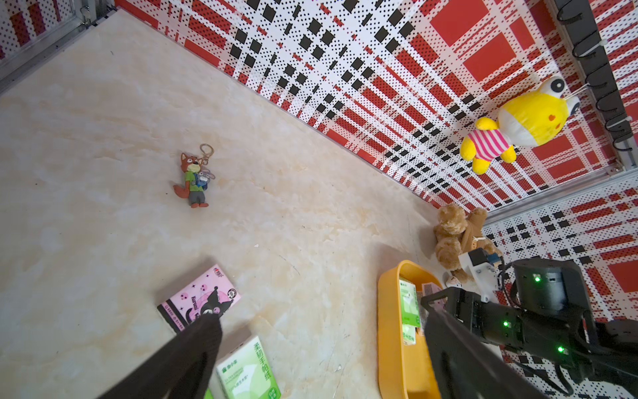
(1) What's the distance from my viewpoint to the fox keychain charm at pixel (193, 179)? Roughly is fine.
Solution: Its depth is about 0.32 m.
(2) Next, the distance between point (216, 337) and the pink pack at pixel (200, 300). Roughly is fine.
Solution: I get 0.20 m.
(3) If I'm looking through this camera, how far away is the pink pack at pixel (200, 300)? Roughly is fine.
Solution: That's 0.26 m.
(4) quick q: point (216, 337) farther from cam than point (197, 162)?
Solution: No
